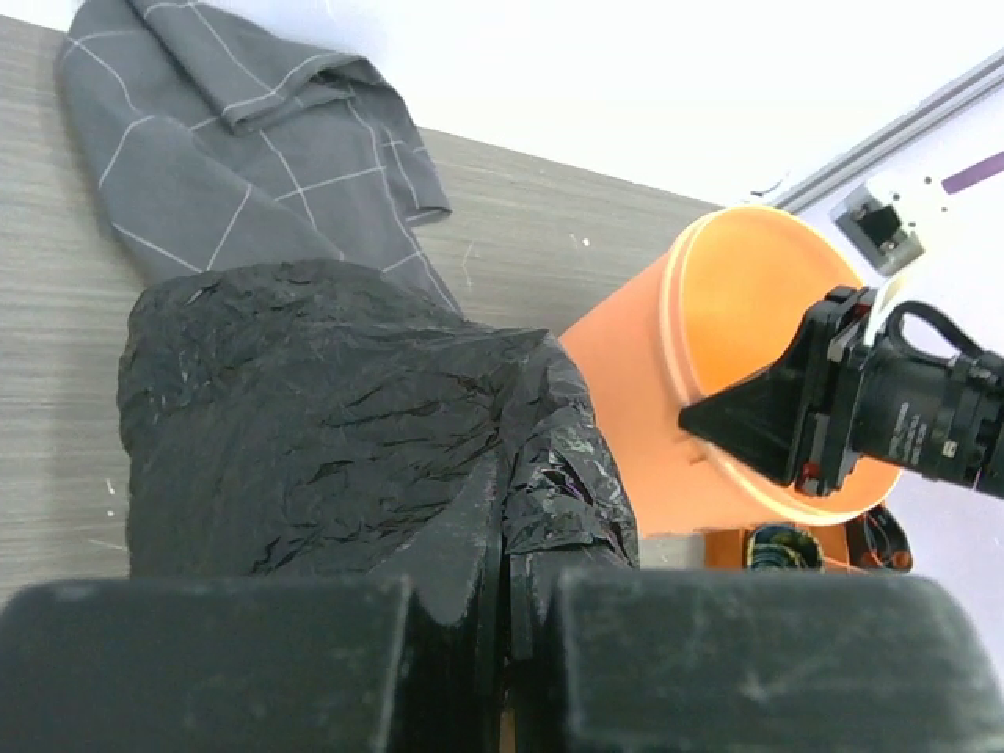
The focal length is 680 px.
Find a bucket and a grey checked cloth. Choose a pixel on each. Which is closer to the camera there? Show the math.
Bucket: at (643, 328), depth ~ 48.0 cm
Grey checked cloth: at (256, 157), depth ~ 54.9 cm
Depths: 48.0 < 54.9
Answer: bucket
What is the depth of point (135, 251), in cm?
47.3
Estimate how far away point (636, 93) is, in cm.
75.9
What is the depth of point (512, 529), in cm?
9.7
